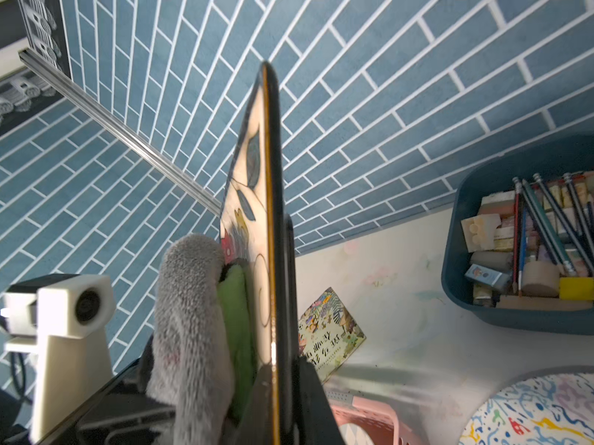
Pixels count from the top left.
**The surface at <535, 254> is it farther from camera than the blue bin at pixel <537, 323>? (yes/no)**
Yes.

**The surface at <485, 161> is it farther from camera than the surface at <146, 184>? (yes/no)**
No.

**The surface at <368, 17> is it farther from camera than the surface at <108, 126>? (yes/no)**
No.

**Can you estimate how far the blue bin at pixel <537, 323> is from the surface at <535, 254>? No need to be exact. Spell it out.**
Nine centimetres.

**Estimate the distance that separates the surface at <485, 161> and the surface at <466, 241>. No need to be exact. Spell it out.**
Fifteen centimetres.

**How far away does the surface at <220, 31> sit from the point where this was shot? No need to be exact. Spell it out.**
Forty-four centimetres.

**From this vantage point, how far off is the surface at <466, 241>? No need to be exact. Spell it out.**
Forty centimetres.

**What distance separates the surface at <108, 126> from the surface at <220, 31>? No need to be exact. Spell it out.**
Forty-nine centimetres.

